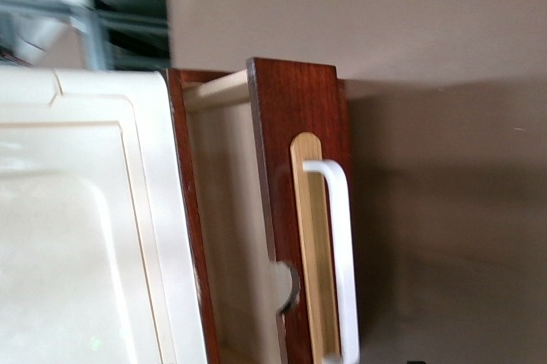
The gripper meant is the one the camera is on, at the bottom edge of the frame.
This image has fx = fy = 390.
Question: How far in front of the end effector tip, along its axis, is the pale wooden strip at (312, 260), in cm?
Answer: Approx. 12.9 cm.

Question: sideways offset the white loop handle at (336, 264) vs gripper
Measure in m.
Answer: Right by 0.027 m.

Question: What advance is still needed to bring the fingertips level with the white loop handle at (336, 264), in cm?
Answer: Approx. 11.7 cm.

